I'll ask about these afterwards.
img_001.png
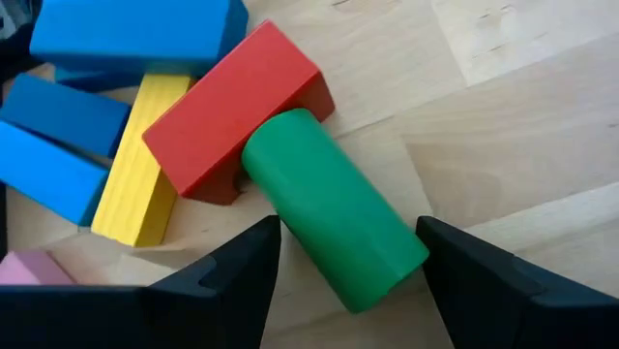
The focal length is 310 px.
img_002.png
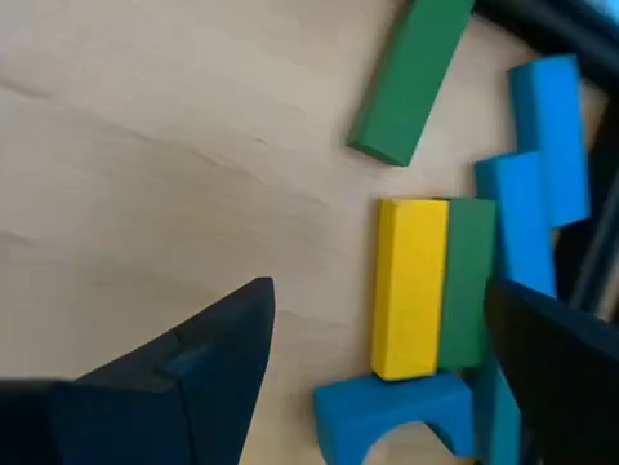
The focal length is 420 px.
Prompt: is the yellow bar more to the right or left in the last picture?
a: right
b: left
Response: a

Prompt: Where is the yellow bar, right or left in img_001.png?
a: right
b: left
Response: b

